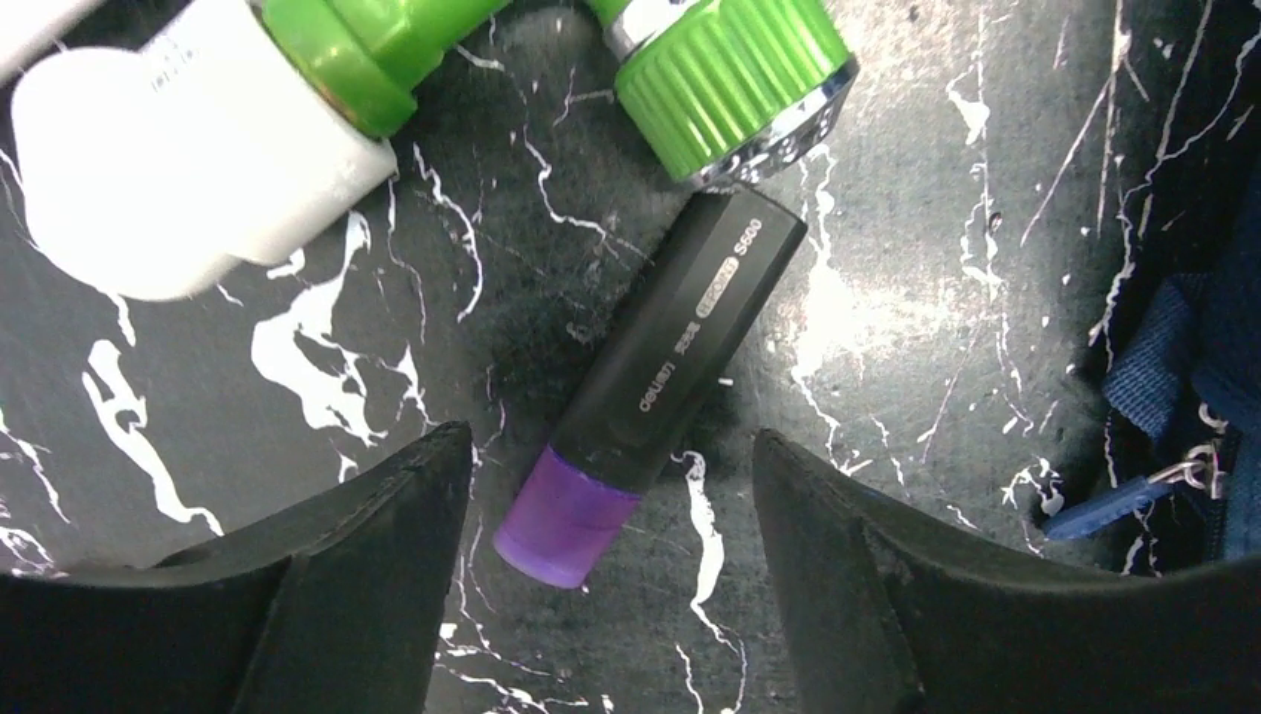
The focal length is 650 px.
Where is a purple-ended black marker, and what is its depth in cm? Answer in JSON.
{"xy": [669, 350], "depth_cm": 14.1}
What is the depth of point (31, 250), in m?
0.15
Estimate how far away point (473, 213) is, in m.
0.14
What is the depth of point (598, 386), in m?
0.14
